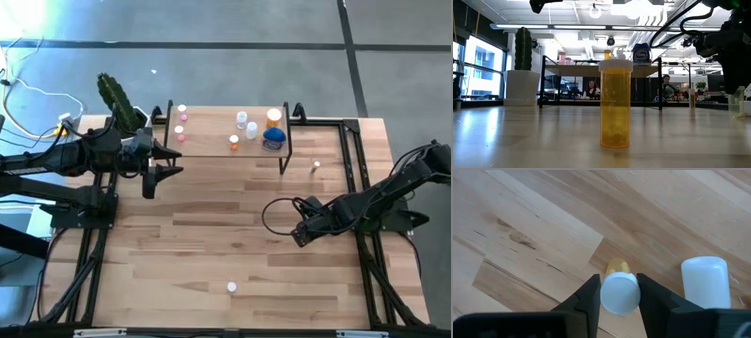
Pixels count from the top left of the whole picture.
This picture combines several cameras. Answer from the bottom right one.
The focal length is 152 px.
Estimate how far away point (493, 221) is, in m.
0.159
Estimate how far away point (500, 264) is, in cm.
16.7
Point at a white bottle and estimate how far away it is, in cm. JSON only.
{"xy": [704, 282], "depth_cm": 12.5}
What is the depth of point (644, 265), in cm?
15.2
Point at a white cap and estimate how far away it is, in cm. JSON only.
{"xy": [620, 292], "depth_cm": 9.1}
